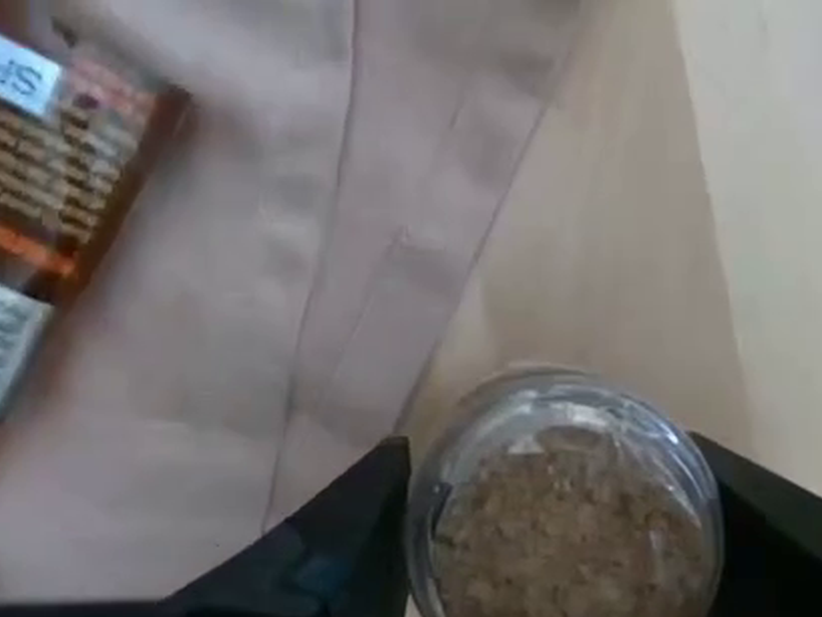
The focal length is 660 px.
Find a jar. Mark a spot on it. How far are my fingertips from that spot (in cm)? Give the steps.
Where the fingertips would meet: at (539, 472), depth: about 10.9 cm
Jar: at (561, 527), depth: about 7.3 cm
Ahead = object depth - fingertip depth = 7.3 - 10.9 = -3.6 cm
Right of the fingertips: about -0.1 cm
Down from the fingertips: about 0.0 cm
Total distance = sqrt(ahead^2 + right^2 + down^2) = sqrt((-3.6)^2 + (-0.1)^2 + 0.0^2) = 3.6 cm
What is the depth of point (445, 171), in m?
0.127
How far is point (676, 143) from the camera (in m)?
0.129
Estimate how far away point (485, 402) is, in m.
0.080
